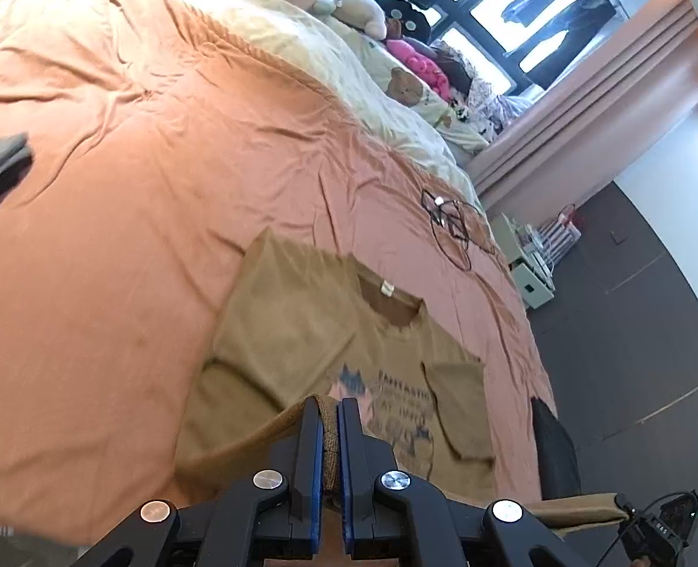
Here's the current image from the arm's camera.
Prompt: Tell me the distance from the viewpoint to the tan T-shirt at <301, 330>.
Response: 44.7 cm

